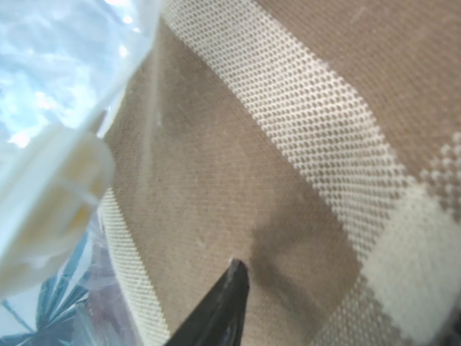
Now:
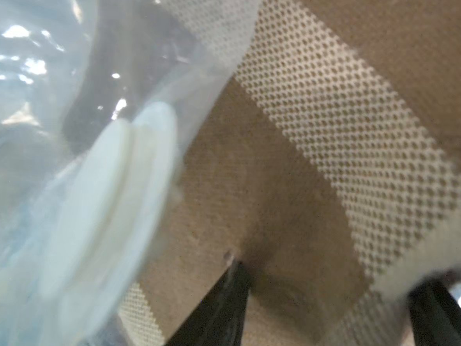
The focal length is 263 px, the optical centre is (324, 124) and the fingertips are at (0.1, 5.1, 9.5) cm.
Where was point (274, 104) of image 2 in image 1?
[265, 115]
